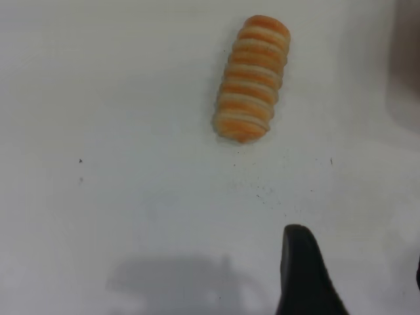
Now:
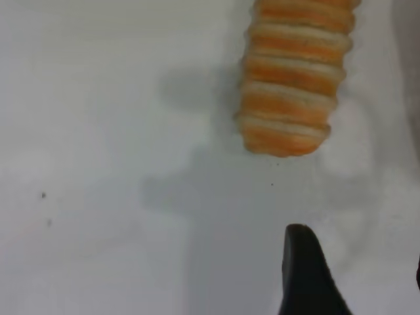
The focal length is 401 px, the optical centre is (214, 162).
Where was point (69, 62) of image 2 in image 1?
[111, 81]
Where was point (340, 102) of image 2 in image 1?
[277, 119]
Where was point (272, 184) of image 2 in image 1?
[234, 165]
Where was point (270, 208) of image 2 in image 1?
[232, 180]
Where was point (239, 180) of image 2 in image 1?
[212, 161]
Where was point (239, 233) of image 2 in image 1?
[211, 196]
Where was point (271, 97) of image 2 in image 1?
[236, 101]
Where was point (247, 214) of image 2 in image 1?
[217, 183]
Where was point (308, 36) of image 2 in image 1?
[258, 71]
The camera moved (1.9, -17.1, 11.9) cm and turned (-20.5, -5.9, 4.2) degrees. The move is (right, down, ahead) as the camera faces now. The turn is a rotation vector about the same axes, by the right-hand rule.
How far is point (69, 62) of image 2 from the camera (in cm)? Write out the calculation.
In image 1: (111, 81)
Lens distortion: small
Corrected for the turn = (111, 81) rotated by (20.5, 5.9, -4.2) degrees = (131, -76)
Disparity in y = -76 - 62 = -138 px
Pixels from centre = -76 - 162 = -238 px
Depth = (focal length * move down - pixels from centre * move ahead) / disparity = (401 * (-17.1) - (-238) * 11.9) / (-138) = (-6857.1 - (-2832.2)) / (-138) = -4024.9 / (-138) = 29.2 cm
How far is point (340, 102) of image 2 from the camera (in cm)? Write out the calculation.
In image 1: (277, 119)
Lens distortion: small
Corrected for the turn = (277, 119) rotated by (20.5, 5.9, -4.2) degrees = (321, -49)
Disparity in y = -49 - 102 = -151 px
Pixels from centre = -49 - 162 = -211 px
Depth = (focal length * move down - pixels from centre * move ahead) / disparity = (401 * (-17.1) - (-211) * 11.9) / (-151) = (-6857.1 - (-2510.9)) / (-151) = -4346.2 / (-151) = 28.8 cm
